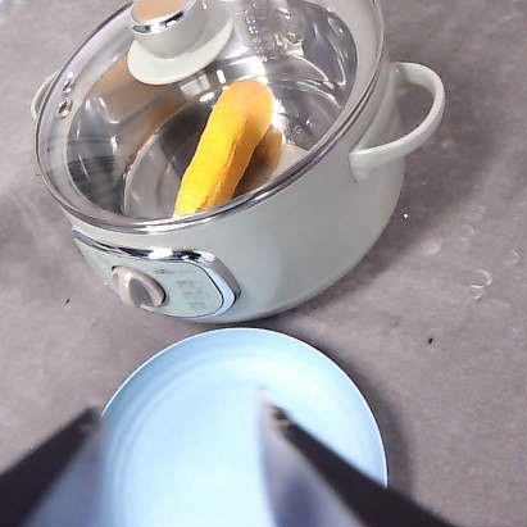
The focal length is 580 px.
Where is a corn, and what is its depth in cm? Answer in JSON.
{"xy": [225, 146], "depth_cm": 41.3}
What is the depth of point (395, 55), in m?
0.509
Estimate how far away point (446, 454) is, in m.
0.342
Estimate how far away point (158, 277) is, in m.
0.369
